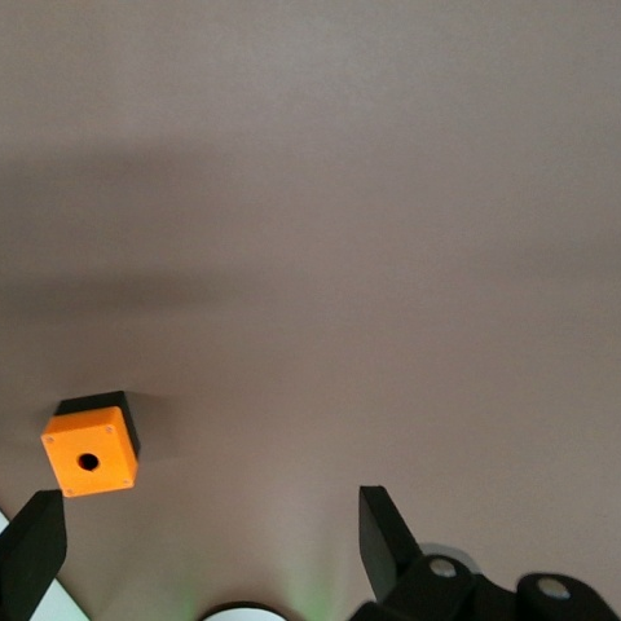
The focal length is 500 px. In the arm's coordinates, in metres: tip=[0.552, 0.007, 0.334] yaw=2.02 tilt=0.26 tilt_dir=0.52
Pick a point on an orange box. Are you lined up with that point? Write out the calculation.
Orange box: pixel (91, 440)
Spot straight below the gripper: (222, 246)
Gap right in the picture ≈ -0.131 m
Gap up in the picture ≈ -0.172 m
Picture right, in the arm's axes = (cos(yaw), sin(yaw)) = (cos(2.02), sin(2.02)) = (-0.434, 0.901)
Picture up, in the arm's axes = (-sin(yaw), cos(yaw)) = (-0.901, -0.434)
Move = gap right * picture right + gap up * picture up = -0.131 * (-0.434, 0.901) + (-0.172) * (-0.901, -0.434) = (0.212, -0.043) m
New position = tip + move = (0.552, 0.007) + (0.212, -0.043) = (0.764, -0.036) m
Length of the move = sqrt(0.212^2 + (-0.043)^2) = 0.216 m
Lined up (within 0.02 m)? 0.216 >= 0.02, so no
